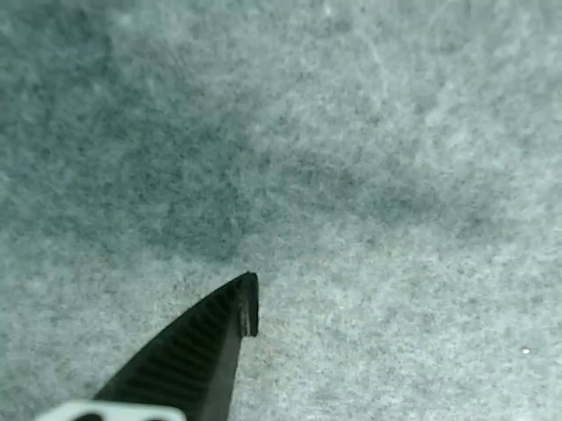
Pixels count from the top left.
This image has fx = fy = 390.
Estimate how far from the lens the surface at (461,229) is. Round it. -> around 13 centimetres
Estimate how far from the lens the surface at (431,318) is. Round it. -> around 14 centimetres
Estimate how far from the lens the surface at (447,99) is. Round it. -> around 11 centimetres
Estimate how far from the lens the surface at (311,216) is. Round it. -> around 12 centimetres
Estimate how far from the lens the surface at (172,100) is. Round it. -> around 11 centimetres
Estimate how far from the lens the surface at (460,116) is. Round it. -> around 12 centimetres
